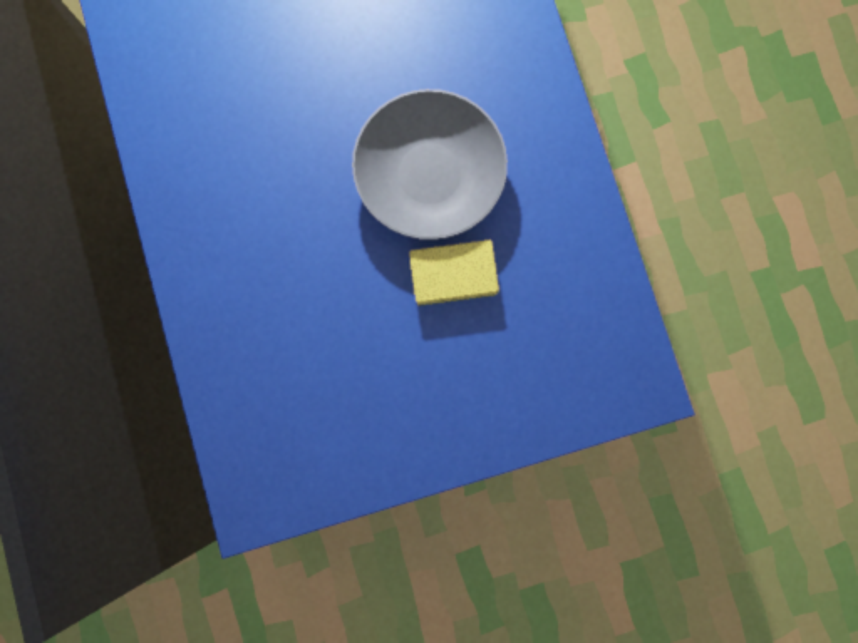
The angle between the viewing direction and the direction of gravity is 7°.
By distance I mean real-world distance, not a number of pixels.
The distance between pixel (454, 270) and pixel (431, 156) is 15.9cm.
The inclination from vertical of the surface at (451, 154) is 88°.
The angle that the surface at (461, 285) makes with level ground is 0°.
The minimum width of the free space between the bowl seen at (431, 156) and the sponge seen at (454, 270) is 1.4cm.
